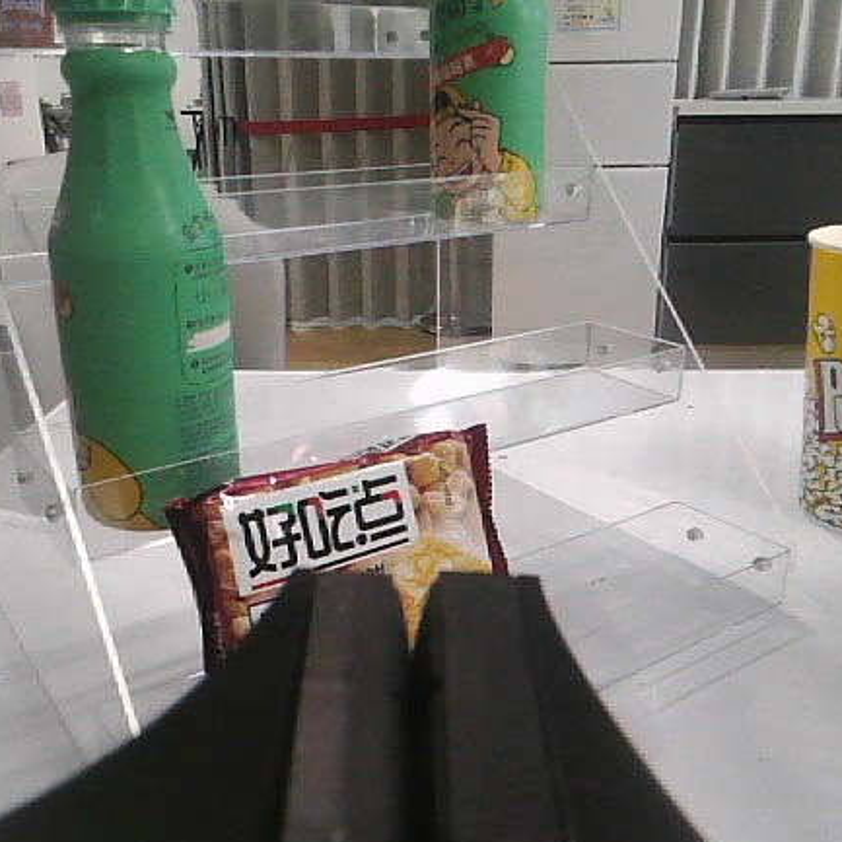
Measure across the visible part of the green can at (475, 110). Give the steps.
True size ≈ 6.1 cm
Edge pixels: (432, 110), (543, 110)
Apparent size = 543 − 432 = 111 px
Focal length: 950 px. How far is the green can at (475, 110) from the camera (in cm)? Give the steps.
Distance from the camera = focal length × true size ÷ apparent size = 950 × 6.1 ÷ 111 = 52.2 cm
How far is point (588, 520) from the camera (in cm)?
62.3
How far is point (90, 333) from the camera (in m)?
0.357
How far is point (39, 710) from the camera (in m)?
0.439
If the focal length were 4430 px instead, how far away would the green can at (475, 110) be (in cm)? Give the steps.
Distance from the camera = focal length × true size ÷ apparent size = 4430 × 6.1 ÷ 111 = 243.5 cm
